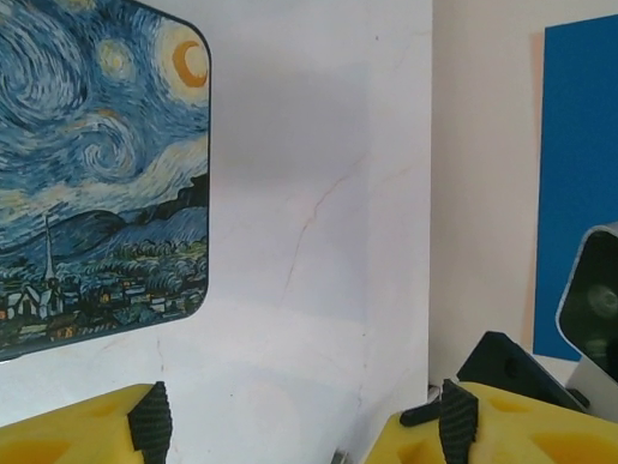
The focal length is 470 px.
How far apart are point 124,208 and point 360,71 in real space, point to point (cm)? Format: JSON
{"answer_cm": 35.1}
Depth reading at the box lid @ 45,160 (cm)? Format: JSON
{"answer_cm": 15.3}
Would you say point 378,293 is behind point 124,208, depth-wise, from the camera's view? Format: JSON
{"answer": true}
